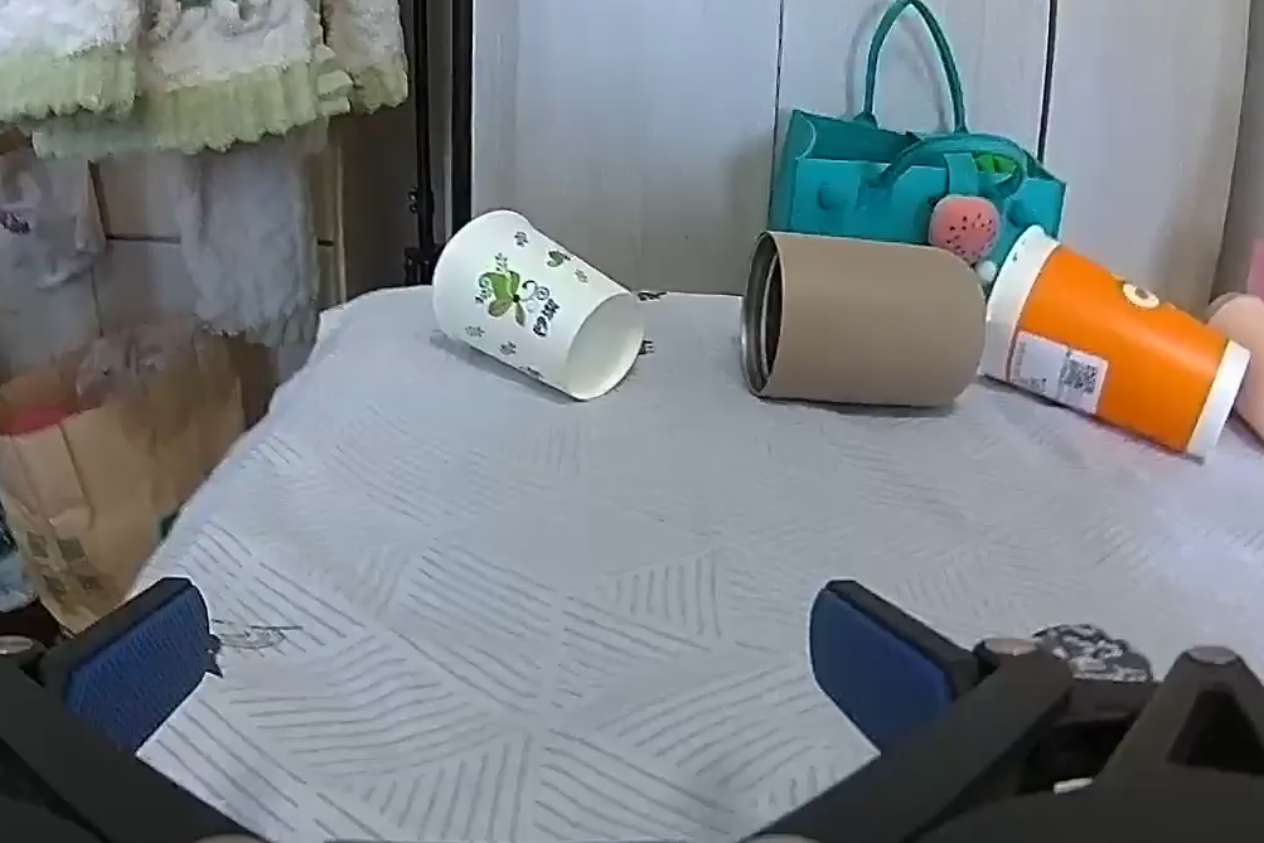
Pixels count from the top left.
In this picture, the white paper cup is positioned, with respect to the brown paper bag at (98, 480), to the right.
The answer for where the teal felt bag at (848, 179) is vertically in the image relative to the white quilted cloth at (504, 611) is up.
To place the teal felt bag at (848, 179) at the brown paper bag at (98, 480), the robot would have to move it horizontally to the left in the image.
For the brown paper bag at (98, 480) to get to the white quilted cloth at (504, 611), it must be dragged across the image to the right.
